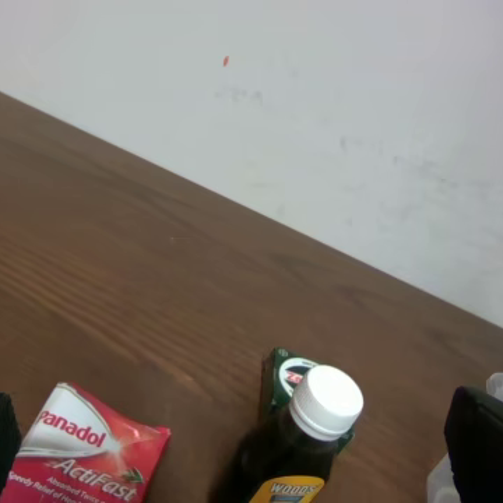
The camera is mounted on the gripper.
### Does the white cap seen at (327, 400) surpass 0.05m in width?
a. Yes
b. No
b

